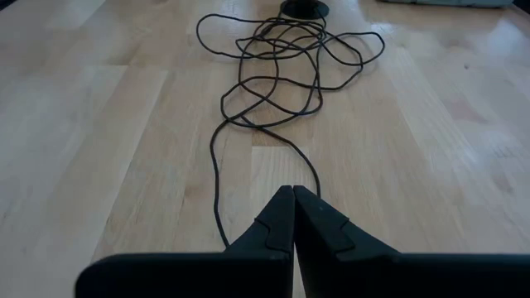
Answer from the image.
Input: What's the planar correction from the current tool axis to the small black puck-like spool near (306, 12), in centimeters?
Output: 4.1cm right; 10.2cm up.
Input: What's the approach-axis offset to the small black puck-like spool near (306, 12) from the fingertips, in centimeters?
Output: 30.1cm.
